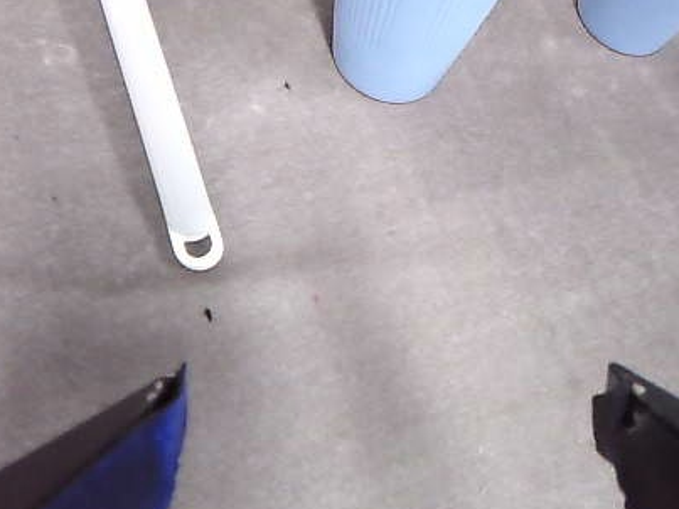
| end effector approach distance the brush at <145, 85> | 205 millimeters |
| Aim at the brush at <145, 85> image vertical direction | up |
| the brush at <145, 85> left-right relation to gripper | left |
